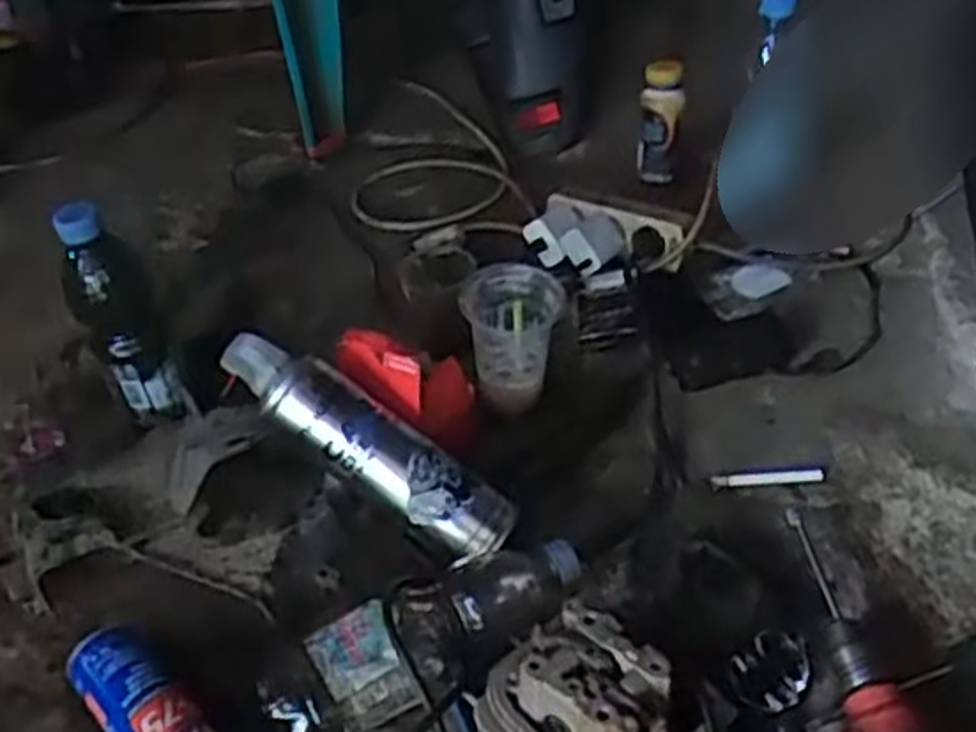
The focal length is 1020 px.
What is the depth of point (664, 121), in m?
1.112
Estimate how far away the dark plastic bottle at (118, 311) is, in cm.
83.5
